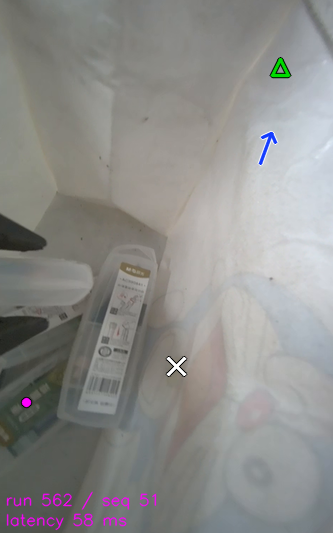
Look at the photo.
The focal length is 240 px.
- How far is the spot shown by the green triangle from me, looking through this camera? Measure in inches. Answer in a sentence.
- In camera coordinates, the spot shown by the green triangle has a depth of 3.8in.
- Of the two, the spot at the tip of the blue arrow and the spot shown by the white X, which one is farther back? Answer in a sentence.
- Of the spot at the tip of the blue arrow and the spot shown by the white X, the more distant from the viewpoint is the spot shown by the white X.
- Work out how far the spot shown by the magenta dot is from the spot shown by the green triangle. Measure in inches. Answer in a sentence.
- Taking depth into account, the spot shown by the magenta dot and the spot shown by the green triangle are 8.9in apart.
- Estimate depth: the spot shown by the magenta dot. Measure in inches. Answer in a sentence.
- The range from the camera to the spot shown by the magenta dot is 6.4in.
